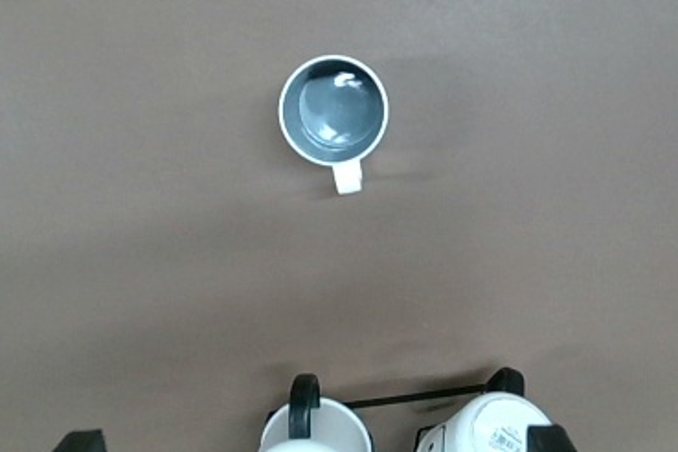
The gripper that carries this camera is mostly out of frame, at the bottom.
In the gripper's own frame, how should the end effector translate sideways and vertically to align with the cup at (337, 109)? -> left by 0.3 inches / up by 2.7 inches
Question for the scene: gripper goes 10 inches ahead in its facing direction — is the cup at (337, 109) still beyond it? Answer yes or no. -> yes
